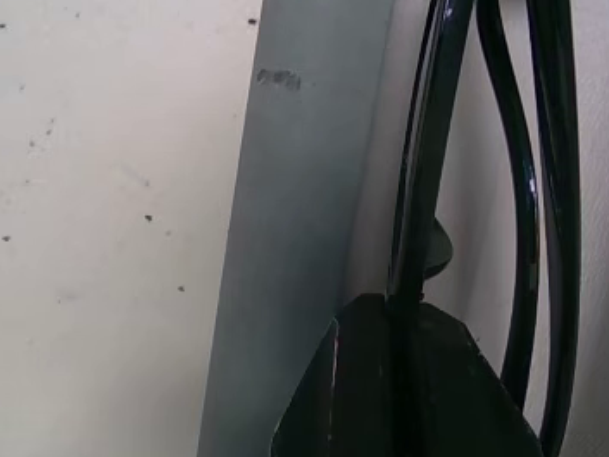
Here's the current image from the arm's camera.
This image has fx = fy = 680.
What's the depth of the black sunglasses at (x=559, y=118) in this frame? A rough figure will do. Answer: ~12 centimetres
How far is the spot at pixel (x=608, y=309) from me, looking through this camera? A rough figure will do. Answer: ~14 centimetres
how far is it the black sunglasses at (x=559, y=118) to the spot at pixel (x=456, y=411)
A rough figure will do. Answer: ~6 centimetres
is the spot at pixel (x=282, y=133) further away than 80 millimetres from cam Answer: Yes
